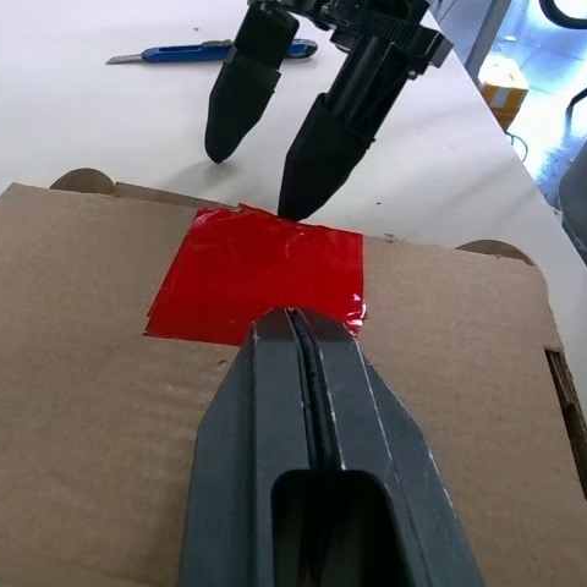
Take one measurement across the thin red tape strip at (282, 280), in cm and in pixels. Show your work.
Actual span ≈ 4.8 cm
Endpoints: (170, 268), (362, 290)
Span in pixels = √((362 − 170)² + (290 − 268)²) = 193 px
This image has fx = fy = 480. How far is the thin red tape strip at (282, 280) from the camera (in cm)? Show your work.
Depth = focal length × actual span ÷ span in pixels = 480 × 4.8 ÷ 193 = 11.9 cm
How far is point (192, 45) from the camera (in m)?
0.33
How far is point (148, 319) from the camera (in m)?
0.11
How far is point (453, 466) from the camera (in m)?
0.09
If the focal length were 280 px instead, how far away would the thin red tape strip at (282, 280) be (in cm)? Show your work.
Depth = focal length × actual span ÷ span in pixels = 280 × 4.8 ÷ 193 = 7.0 cm
